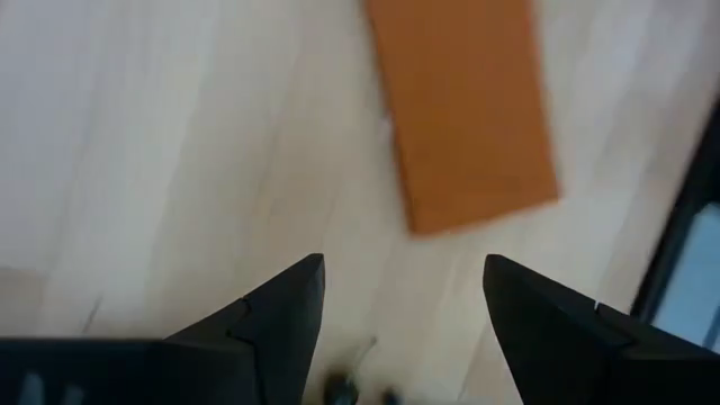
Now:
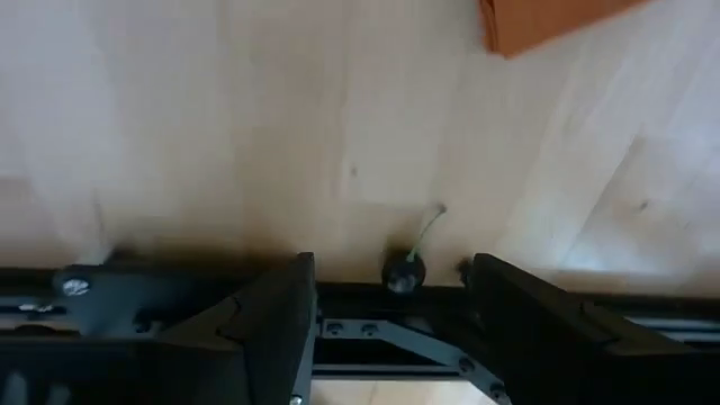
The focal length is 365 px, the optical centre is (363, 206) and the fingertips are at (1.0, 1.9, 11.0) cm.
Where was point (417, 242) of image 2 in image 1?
[354, 369]
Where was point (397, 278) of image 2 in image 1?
[337, 396]
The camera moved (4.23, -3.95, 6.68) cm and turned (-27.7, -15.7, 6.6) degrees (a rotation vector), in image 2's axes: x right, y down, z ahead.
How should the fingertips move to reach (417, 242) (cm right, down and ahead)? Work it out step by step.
In image 1: (354, 369)
Lens distortion: small
Without the rotation = (354, 369) rotated by (27.7, 15.7, -6.6) degrees = (462, 179)
Parallax in y = 179 − 242 = -63 px
Pixels from centre = 179 − 206 = -27 px
Depth = (focal length × move down − pixels from centre × move ahead) / parallax = (365 × (-3.95) − (-27) × 6.68) / (-63) = (-1441.75 − (-180.36)) / (-63) = -1261.39 / (-63) = 20.0 cm
Right of the camera = (x − centre x) × depth / focal length = (417 − 363) × 20.0 / 365 = 3.0 cm
Down from the camera = (y − centre y) × depth / focal length = (242 − 206) × 20.0 / 365 = 2.0 cm
Offset = (right, down, depth) − fingertips = (3.0, 2.0, 20.0) − (1.0, 1.9, 11.0) = (2.0, 0.1, 9.0) cm
Between the fingers? no
